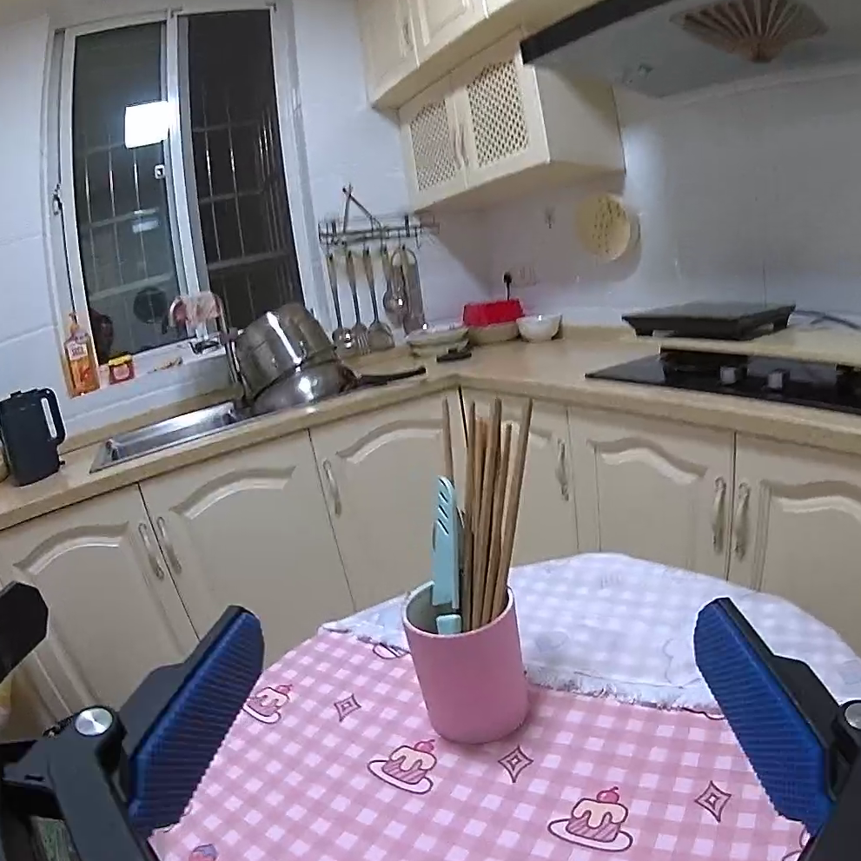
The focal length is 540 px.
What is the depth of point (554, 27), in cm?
86.4
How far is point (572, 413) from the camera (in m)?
1.132
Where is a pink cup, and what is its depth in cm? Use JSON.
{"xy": [473, 681], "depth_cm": 34.7}
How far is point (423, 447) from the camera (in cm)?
142.3
